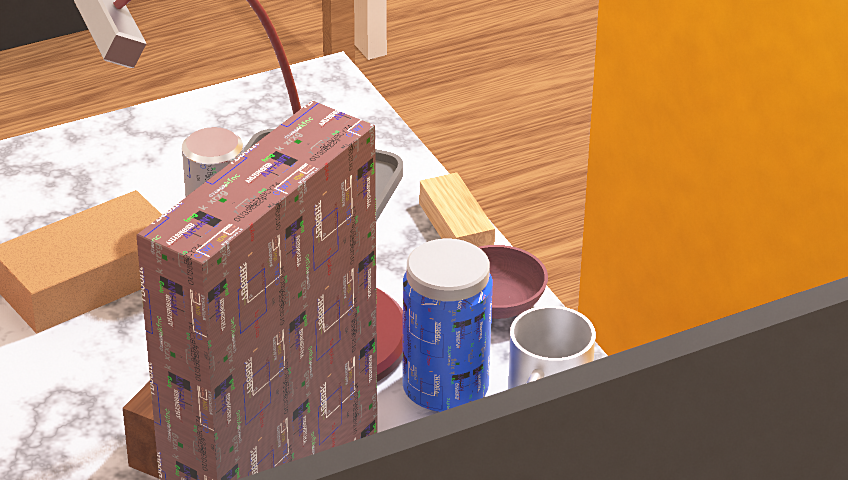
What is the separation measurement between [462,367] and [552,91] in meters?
2.008

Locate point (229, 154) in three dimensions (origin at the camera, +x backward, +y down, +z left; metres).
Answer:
(-1.816, -0.073, 0.167)

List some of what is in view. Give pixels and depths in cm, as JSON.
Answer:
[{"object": "jar", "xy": [446, 324], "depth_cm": 169.0}]

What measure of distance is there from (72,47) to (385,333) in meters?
2.110

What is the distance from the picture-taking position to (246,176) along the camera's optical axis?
147.7 centimetres

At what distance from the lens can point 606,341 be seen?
8.377ft

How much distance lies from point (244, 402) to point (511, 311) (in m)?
0.375

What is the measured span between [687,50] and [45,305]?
0.746m

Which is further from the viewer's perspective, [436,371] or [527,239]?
[527,239]

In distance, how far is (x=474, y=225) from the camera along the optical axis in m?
1.915

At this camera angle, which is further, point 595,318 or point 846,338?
point 595,318

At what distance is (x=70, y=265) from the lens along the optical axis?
1.835 meters

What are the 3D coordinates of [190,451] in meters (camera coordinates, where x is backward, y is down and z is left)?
(-1.520, 0.152, 0.168)

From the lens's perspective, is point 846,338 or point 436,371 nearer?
point 846,338

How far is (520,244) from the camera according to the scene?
3.339 metres

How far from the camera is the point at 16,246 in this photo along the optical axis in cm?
185.5

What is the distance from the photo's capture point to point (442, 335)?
169.7cm

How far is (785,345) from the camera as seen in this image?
135.1 cm
